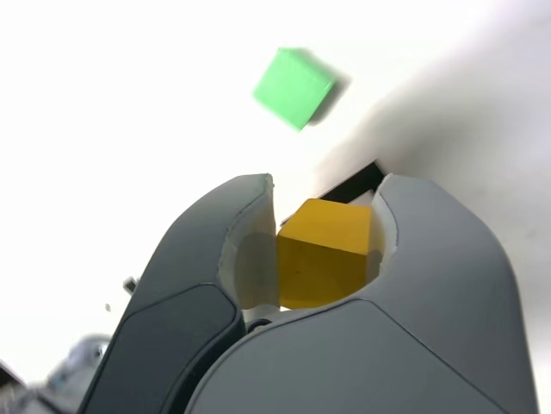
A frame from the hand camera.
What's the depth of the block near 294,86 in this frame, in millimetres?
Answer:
228
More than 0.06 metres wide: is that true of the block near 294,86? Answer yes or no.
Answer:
no
